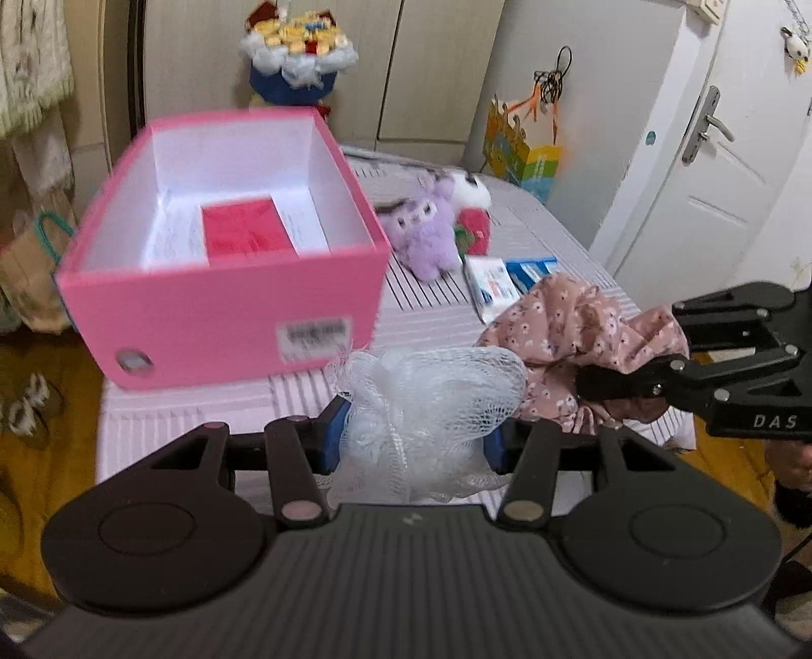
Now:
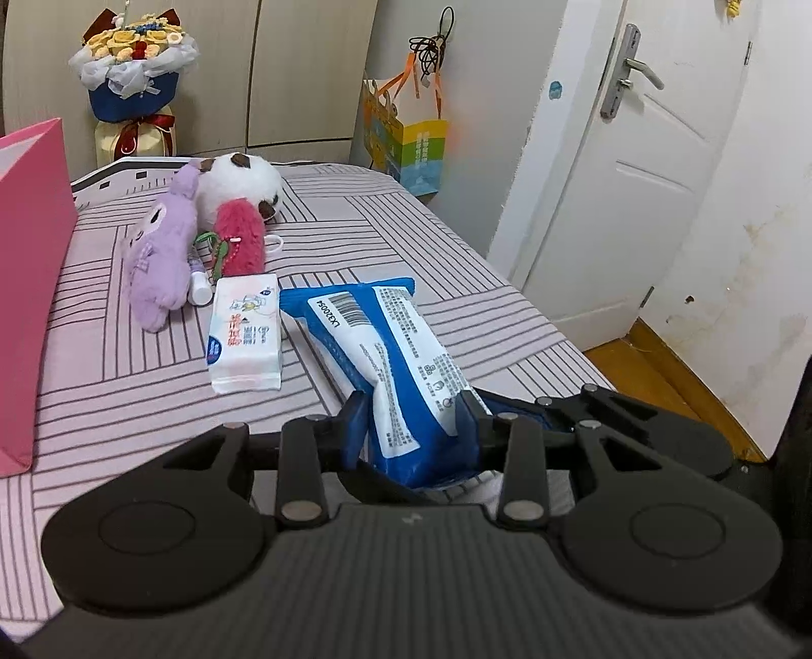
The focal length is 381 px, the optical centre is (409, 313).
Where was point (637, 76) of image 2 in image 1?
[713, 130]
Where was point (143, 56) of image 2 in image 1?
[315, 53]
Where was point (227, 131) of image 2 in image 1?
[362, 122]
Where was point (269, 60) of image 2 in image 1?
[404, 66]
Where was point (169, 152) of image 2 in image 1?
hidden
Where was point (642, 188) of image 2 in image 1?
[708, 220]
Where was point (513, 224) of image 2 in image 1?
[605, 239]
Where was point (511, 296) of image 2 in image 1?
[619, 292]
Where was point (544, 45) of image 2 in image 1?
[645, 101]
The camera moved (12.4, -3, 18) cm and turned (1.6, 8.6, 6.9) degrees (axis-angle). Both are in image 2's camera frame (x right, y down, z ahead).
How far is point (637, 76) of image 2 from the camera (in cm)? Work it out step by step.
In image 1: (713, 130)
Lens distortion: too large to triangulate
Depth by eye ≈ 57.8 cm
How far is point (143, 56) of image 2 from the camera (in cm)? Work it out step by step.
In image 1: (315, 53)
Lens distortion: too large to triangulate
Depth by eye ≈ 42.8 cm
